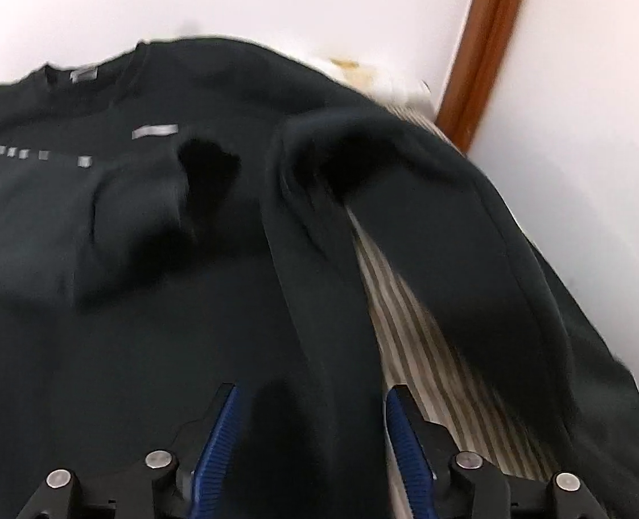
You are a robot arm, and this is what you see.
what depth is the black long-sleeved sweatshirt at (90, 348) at 14.5 cm
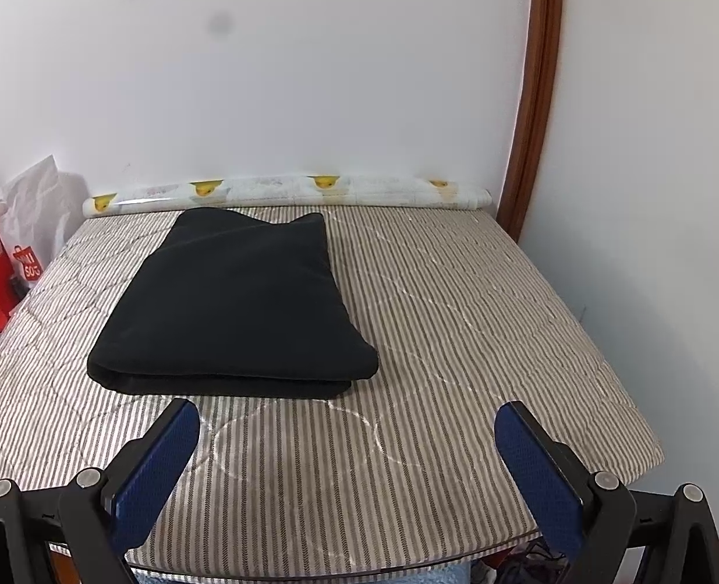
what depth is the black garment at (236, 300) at 37.8 cm
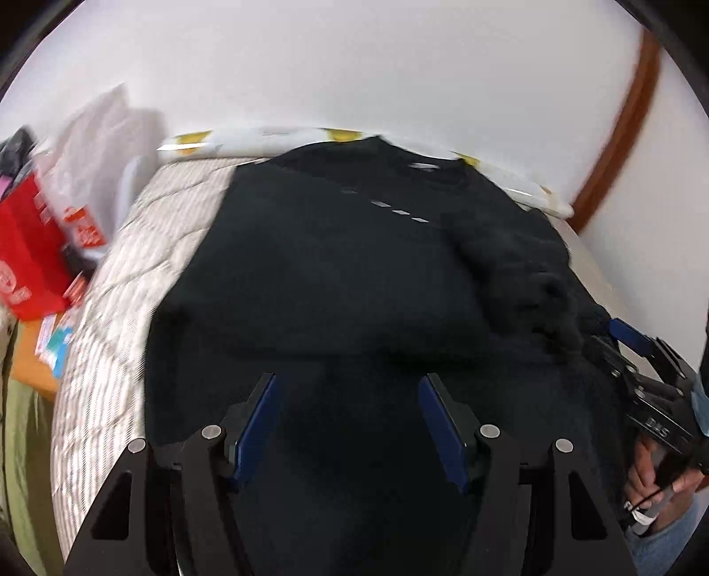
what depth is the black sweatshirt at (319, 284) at 22.2 cm
